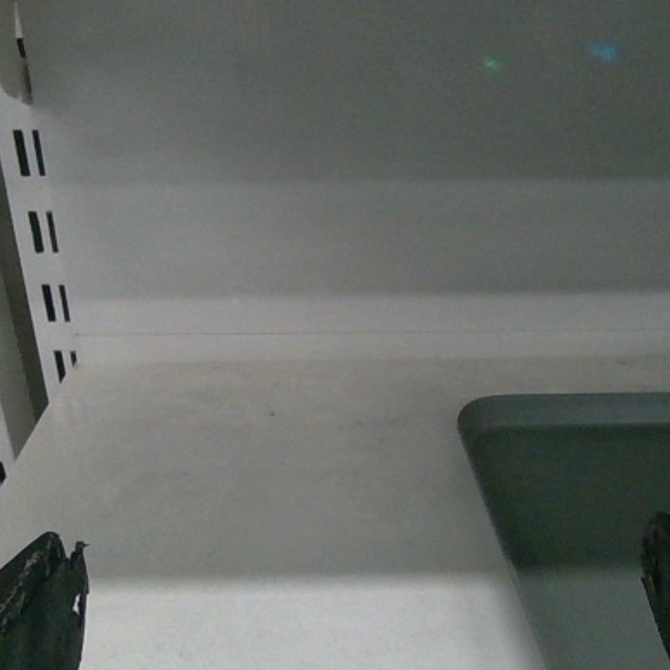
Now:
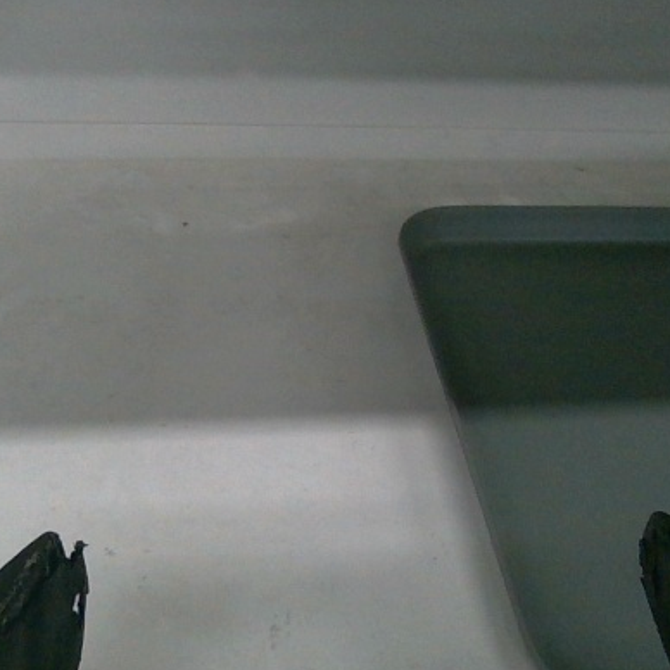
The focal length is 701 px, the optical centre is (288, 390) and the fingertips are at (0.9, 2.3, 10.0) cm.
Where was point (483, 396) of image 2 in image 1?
[539, 557]
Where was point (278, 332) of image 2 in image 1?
[353, 502]
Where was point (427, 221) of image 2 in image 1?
[483, 408]
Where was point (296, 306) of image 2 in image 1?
[368, 481]
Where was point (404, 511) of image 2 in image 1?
[471, 661]
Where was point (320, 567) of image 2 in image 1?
out of view
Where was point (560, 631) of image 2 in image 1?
out of view
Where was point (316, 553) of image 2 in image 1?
out of view
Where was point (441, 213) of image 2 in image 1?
[494, 401]
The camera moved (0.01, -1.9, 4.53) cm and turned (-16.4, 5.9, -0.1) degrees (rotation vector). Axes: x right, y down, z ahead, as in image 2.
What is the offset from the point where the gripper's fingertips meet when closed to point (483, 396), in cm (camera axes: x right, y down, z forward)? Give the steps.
In image 1: (539, 557)
Lens distortion: small
With the camera's turn undone = (539, 557) rotated by (16.4, -5.9, 0.1) degrees = (454, 352)
Shift in y = 352 - 396 = -44 px
Pixels from centre = 352 - 390 = -38 px
Depth = (focal length × move down - pixels from centre × move ahead) / shift = (701 × (-1.9) - (-38) × 4.53) / (-44) = (-1331.9 - (-172.14)) / (-44) = -1159.76 / (-44) = 26.4 cm
Right of the camera = (x - centre x) × depth / focal length = (483 - 288) × 26.4 / 701 = 7.3 cm
Down from the camera = (y - centre y) × depth / focal length = (396 - 390) × 26.4 / 701 = 0.2 cm
Offset = (right, down, depth) - fingertips = (7.3, 0.2, 26.4) - (0.9, 2.3, 10.0) = (6.4, -2.1, 16.4) cm
Between the fingers? no
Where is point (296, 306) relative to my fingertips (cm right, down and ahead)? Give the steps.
In image 1: (368, 481)
Lens distortion: small
With the camera's turn undone = (368, 481) rotated by (16.4, -5.9, 0.1) degrees = (295, 279)
Shift in y = 279 - 306 = -27 px
Pixels from centre = 279 - 390 = -111 px
Depth = (focal length × move down - pixels from centre × move ahead) / shift = (701 × (-1.9) - (-111) × 4.53) / (-27) = (-1331.9 - (-502.83)) / (-27) = -829.07 / (-27) = 30.7 cm
Right of the camera = (x - centre x) × depth / focal length = (296 - 288) × 30.7 / 701 = 0.4 cm
Down from the camera = (y - centre y) × depth / focal length = (306 - 390) × 30.7 / 701 = -3.7 cm
Offset = (right, down, depth) - fingertips = (0.4, -3.7, 30.7) - (0.9, 2.3, 10.0) = (-0.5, -6.0, 20.7) cm
Between the fingers? no
